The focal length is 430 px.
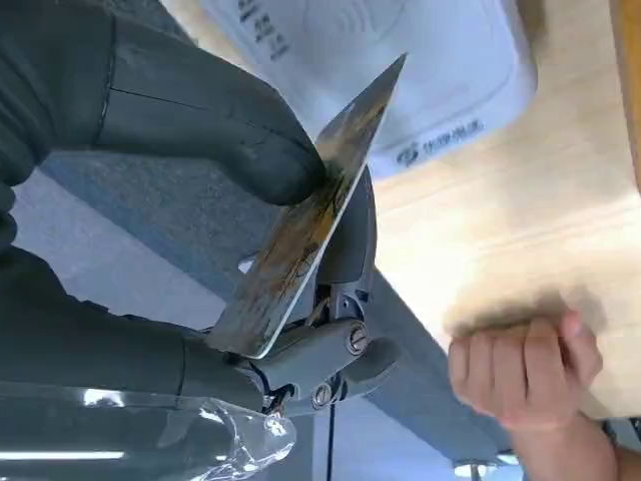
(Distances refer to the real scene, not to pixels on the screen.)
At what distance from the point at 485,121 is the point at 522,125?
46mm

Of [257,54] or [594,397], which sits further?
[594,397]

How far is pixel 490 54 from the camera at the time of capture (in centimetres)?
15.2

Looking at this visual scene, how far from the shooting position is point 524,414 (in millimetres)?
317

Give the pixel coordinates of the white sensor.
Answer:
[410,72]

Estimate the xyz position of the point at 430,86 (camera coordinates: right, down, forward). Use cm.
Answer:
(4.1, -5.8, 16.3)

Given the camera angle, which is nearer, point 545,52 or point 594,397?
point 545,52

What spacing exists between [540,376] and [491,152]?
0.589 feet

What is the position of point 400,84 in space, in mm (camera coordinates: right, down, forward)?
(30, -58, 162)

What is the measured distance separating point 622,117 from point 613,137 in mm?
12

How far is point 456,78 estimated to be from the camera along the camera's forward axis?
16.0 centimetres

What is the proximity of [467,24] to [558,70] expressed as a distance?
0.07 metres

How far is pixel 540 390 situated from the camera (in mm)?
309

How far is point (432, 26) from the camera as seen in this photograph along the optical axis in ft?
0.48

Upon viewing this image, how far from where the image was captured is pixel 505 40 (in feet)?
0.49

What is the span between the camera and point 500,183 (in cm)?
23.6

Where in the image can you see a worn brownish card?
(312,224)

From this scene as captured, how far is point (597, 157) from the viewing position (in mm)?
223

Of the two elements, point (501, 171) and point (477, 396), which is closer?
point (501, 171)
